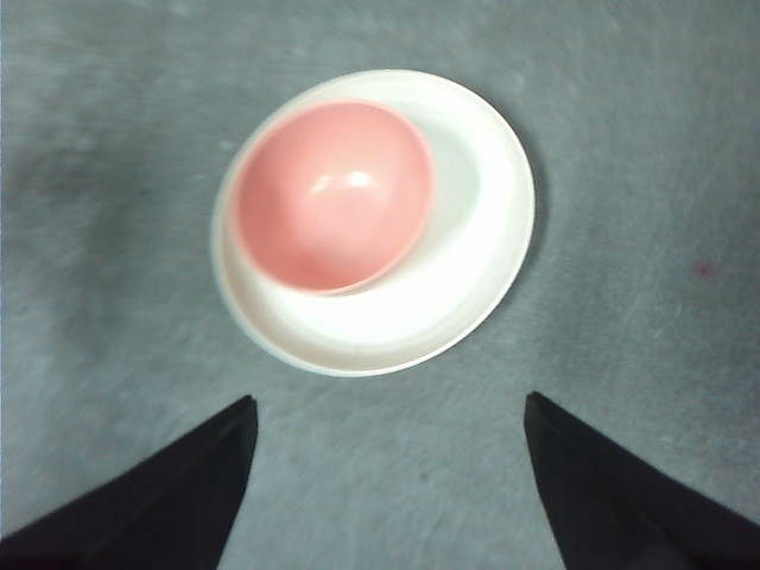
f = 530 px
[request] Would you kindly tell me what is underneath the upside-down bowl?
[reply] The bowl is actually right side up.
[request] Sideways distance, fingertips to the plate seen at (475,249), in centimetres? Answer in JSON. Count left as positive.
[reply] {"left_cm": -5}
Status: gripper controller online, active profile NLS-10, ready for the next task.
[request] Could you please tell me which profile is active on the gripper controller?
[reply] The active profile is NLS-10.
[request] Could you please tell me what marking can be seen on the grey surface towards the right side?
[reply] A small reddish spot
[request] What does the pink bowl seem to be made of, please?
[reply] It seems to be made of a smooth, hard material, such as plastic or ceramic.
